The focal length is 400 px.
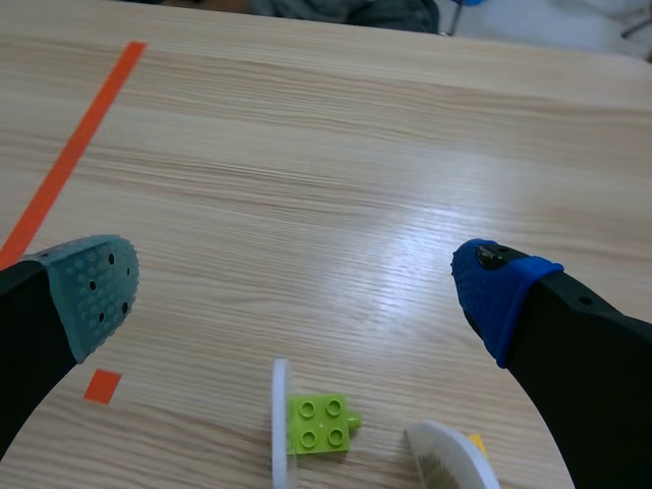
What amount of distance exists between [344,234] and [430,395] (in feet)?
0.44

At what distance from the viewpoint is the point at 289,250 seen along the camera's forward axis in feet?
1.03

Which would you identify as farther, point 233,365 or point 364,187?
point 364,187

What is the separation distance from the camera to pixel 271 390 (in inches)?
10.51

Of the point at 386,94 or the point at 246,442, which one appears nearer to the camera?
the point at 246,442

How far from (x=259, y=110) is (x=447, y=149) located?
179 millimetres

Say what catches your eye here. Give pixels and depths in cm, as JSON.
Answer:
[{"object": "green brick", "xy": [324, 422], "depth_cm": 24.5}]

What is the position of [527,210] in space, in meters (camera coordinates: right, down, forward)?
(0.161, -0.026, 0.328)

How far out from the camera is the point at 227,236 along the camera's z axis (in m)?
0.32

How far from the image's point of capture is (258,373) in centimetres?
27.2

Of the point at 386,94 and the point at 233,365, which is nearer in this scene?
the point at 233,365

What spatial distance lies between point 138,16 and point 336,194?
324 millimetres

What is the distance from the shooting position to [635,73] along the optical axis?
1.310ft

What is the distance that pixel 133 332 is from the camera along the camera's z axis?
0.932 feet

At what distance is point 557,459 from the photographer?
0.809ft

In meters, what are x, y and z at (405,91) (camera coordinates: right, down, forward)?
(0.072, -0.148, 0.389)

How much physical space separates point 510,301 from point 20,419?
0.10 meters

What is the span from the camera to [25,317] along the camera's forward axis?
0.247ft
